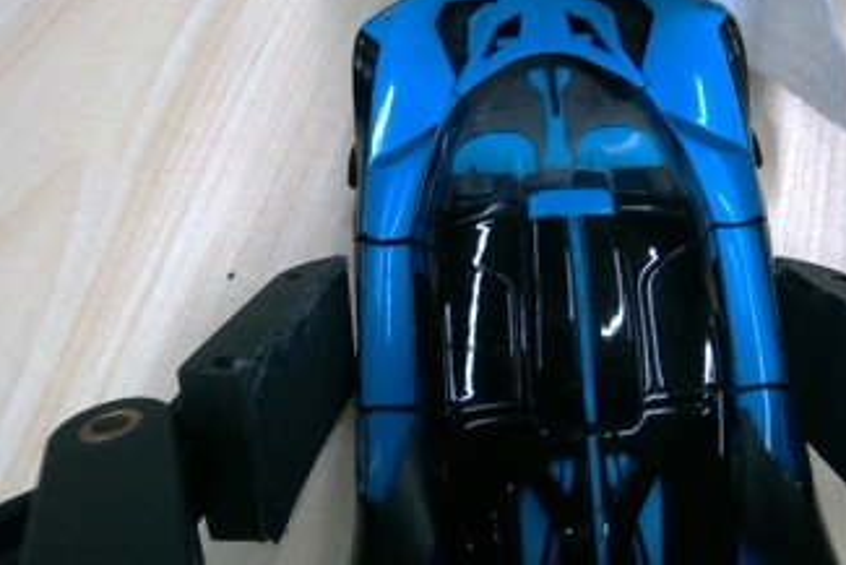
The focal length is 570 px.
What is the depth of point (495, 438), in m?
0.066
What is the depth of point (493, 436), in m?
0.066
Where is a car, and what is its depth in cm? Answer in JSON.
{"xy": [579, 438], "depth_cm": 6.4}
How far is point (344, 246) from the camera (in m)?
0.112
